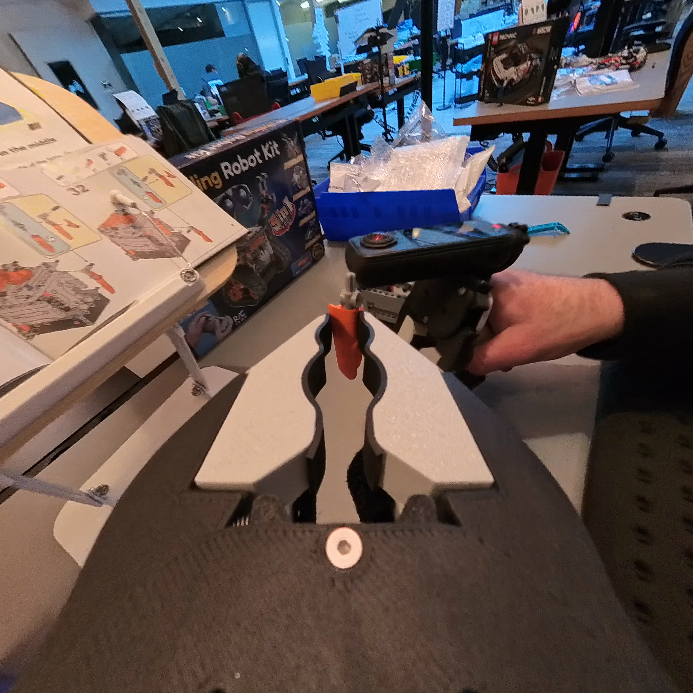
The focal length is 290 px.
### How far back from the lens is the spot at pixel (381, 26) (millimeters)? Answer in JSON.
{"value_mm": 2309}

### How far apart are the small grey connector at (350, 296) and the spot at pixel (453, 327) in real space, point to point (millimeters)? Answer in JSON.
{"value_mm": 115}

### farther from camera: the small grey connector at (350, 296) or the spot at pixel (482, 313)? Answer in JSON.
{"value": "spot at pixel (482, 313)"}

### Depth of the spot at pixel (453, 327) from the viewer (millimeters)? Answer in JSON.
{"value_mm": 212}

### camera to the spot at pixel (149, 17) distance pls
Give it in millimeters. Answer in JSON.
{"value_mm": 4957}

### Pick the nearer of the spot at pixel (609, 613) and the spot at pixel (494, 415). Answer in JSON.
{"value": "spot at pixel (609, 613)"}

